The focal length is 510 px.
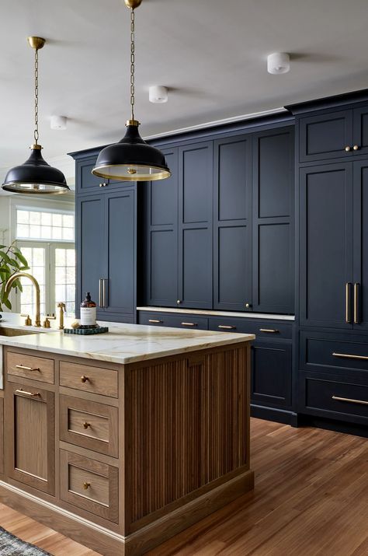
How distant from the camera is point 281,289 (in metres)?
4.38

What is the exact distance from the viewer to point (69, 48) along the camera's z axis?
322 cm

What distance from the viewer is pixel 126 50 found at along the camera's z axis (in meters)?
3.26

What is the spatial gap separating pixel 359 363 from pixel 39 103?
336cm

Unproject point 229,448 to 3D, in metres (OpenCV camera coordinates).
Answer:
(0.25, 0.93, 2.78)

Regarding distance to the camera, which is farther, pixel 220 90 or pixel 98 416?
pixel 220 90

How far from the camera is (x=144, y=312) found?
17.2 feet

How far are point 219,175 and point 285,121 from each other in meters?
0.77

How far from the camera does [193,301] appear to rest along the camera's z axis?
16.2 ft

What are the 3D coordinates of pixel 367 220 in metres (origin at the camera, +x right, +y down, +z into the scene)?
(1.38, -0.43, 3.80)

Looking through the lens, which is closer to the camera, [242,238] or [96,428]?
[96,428]

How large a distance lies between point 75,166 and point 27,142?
583 mm

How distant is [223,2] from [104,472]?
2416 millimetres

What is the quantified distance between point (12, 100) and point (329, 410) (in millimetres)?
3639

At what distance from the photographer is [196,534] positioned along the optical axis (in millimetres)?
2402

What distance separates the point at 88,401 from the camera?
91.0 inches

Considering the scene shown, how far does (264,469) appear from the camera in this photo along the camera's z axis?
3244 millimetres

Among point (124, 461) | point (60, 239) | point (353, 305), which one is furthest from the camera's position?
point (60, 239)

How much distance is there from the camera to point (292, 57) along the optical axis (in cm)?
333

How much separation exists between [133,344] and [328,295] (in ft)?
6.69

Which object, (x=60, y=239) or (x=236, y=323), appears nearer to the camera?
(x=236, y=323)

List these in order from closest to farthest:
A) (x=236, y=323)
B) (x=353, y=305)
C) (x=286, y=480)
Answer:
(x=286, y=480) < (x=353, y=305) < (x=236, y=323)

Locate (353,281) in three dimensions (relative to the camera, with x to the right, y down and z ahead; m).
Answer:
(1.29, 0.03, 3.86)
